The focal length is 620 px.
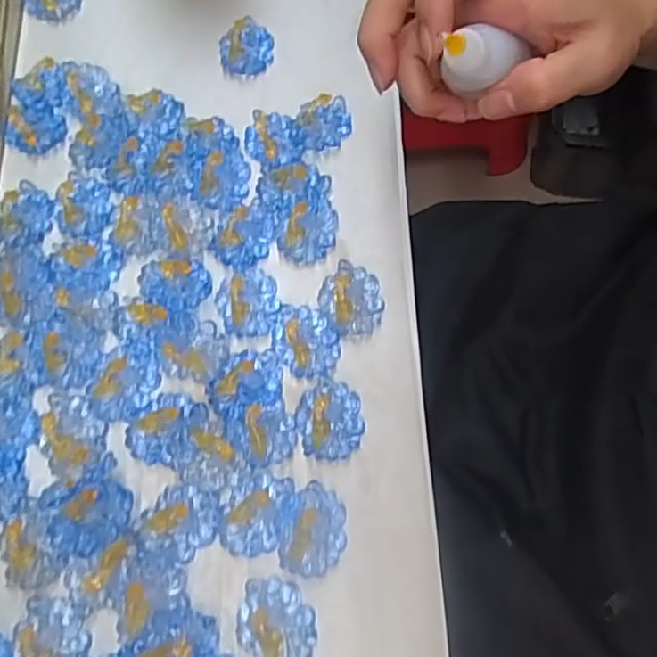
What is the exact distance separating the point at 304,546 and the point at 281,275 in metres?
0.130

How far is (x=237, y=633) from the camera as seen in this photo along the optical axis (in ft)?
0.887

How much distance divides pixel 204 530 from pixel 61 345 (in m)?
0.111

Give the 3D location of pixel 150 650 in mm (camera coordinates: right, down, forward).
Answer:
(-71, 129, 260)

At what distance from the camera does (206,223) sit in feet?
1.075

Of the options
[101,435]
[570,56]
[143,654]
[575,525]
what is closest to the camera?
[570,56]

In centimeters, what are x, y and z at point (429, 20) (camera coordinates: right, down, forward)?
(3.5, -10.8, 21.2)

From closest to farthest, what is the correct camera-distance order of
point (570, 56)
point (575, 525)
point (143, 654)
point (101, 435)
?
point (570, 56) < point (143, 654) < point (101, 435) < point (575, 525)

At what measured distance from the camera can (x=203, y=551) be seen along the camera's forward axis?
0.927ft

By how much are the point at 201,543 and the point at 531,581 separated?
0.588 feet

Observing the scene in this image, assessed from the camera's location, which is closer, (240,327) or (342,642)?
(342,642)

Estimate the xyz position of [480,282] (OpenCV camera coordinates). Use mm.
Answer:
(99, -30, 399)

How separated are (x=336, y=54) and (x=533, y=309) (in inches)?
7.58

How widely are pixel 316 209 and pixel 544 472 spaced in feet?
0.639

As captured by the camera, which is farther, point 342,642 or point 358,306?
point 358,306

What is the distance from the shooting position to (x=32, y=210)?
1.102 ft

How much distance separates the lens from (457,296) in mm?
397

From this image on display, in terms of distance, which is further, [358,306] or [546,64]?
[358,306]

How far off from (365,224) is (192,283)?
0.306 ft

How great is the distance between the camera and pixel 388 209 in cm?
32.6

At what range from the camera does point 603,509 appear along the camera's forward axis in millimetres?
314

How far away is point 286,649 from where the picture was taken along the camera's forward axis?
266mm

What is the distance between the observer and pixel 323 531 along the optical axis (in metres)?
0.277
